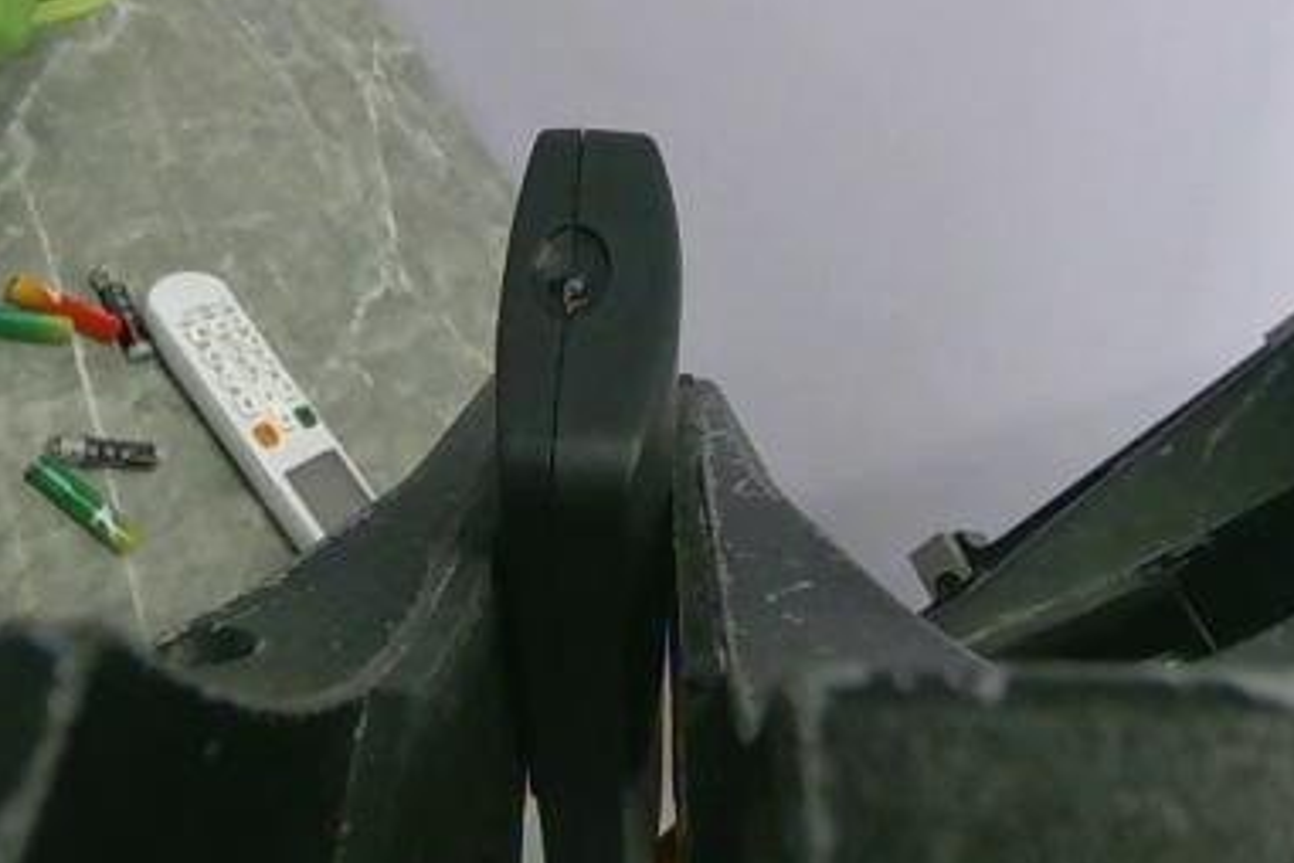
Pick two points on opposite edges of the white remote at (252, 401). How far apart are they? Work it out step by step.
Real size ~ 3.9 cm
Endpoints: (211, 430), (287, 378)
Size in pixels = sqrt((287 - 211)**2 + (430 - 378)**2) = 92 px
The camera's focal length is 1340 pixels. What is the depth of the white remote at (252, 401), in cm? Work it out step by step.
Depth = focal length * real size / size in pixels = 1340 * 3.9 / 92 = 56.8 cm
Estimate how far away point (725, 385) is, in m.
0.893
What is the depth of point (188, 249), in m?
0.593
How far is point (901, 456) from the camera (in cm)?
85.6
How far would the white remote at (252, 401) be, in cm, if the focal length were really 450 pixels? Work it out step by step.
Depth = focal length * real size / size in pixels = 450 * 3.9 / 92 = 19.1 cm
